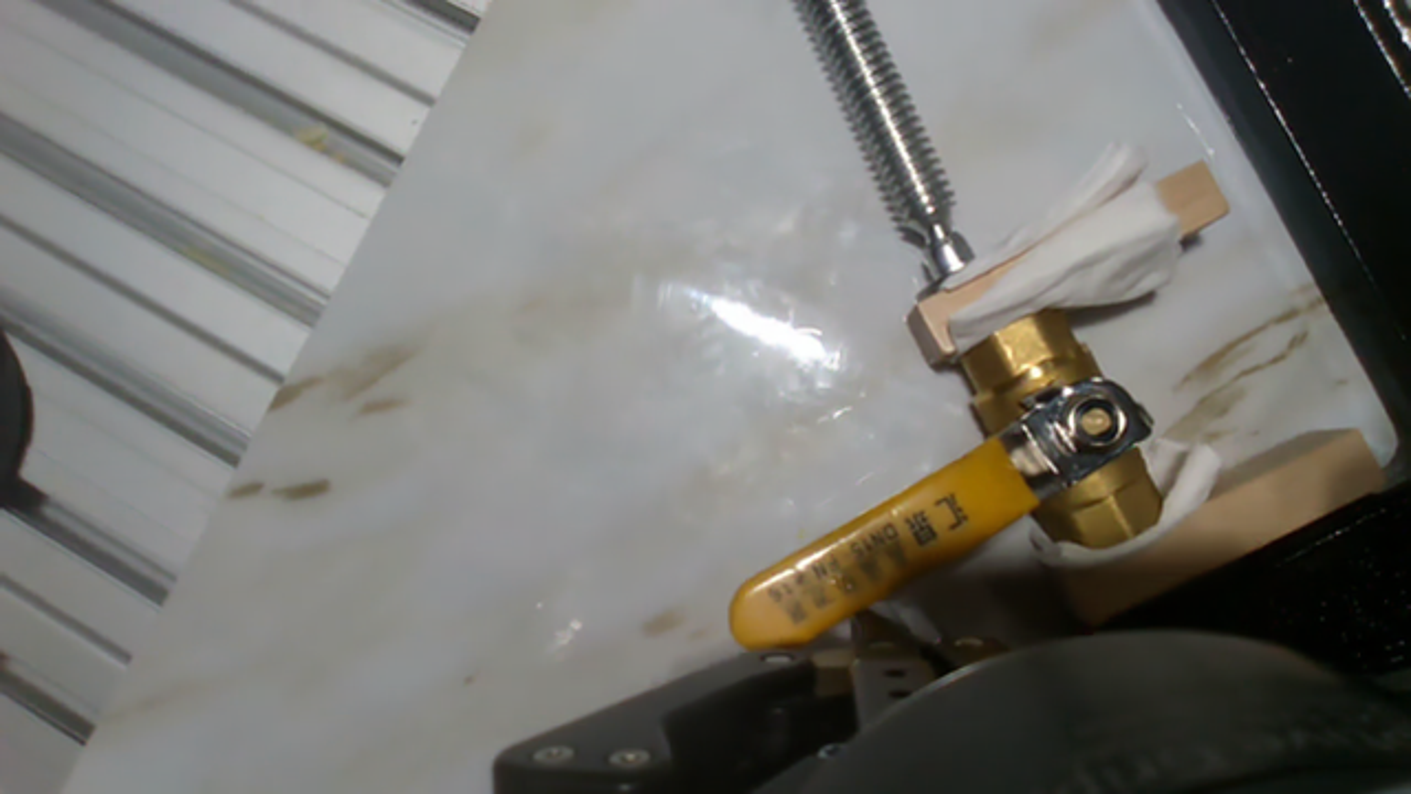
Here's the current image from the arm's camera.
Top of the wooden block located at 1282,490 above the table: 25 millimetres
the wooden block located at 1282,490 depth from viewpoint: 232 millimetres
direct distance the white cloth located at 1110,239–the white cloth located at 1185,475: 58 millimetres
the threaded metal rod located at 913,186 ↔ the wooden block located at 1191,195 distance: 65 millimetres
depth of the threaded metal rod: 252 millimetres
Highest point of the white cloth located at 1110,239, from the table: 34 millimetres
